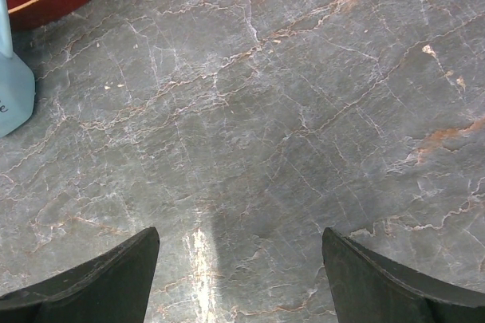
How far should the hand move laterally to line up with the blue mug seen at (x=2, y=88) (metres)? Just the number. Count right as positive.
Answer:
-0.147
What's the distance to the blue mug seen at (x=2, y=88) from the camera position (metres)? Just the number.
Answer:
0.192
